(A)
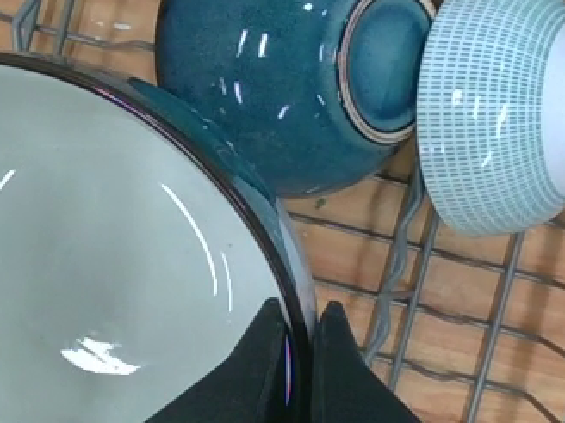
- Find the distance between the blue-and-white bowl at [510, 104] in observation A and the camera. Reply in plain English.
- About 26.4 centimetres from the camera.
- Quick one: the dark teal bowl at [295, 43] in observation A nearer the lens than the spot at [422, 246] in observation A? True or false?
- true
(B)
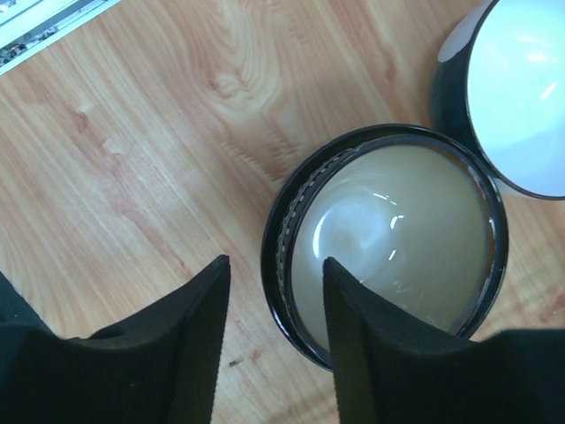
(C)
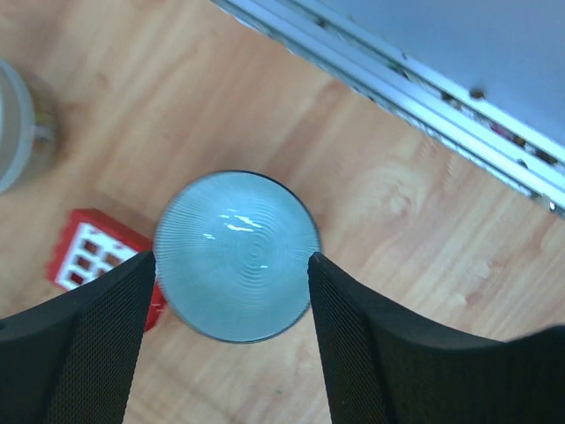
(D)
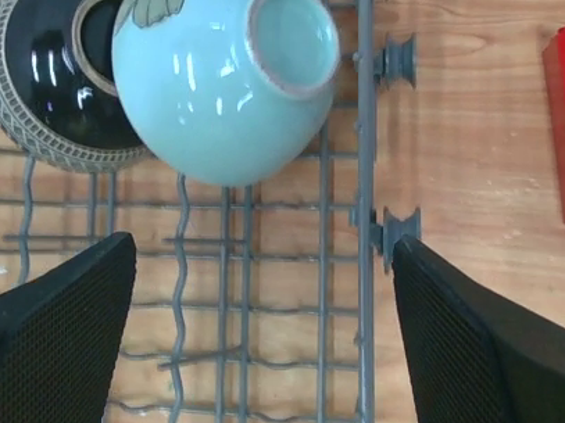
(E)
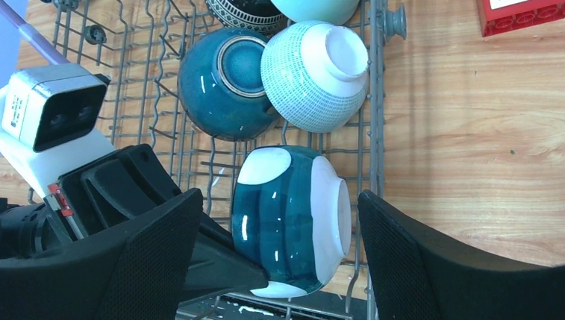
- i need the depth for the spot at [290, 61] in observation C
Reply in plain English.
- Maybe 29.8 centimetres.
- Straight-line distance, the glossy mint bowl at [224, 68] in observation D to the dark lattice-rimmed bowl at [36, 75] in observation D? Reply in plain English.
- My estimate is 9.1 centimetres.
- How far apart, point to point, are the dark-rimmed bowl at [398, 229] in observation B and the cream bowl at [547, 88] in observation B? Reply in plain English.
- It comes to 13.0 centimetres.
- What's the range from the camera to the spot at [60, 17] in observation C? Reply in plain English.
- Approximately 32.2 centimetres.
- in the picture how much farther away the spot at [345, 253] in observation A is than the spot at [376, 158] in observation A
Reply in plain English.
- Just about 8.2 centimetres.
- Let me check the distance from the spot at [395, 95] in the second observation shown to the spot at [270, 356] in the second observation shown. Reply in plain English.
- ~18.3 centimetres
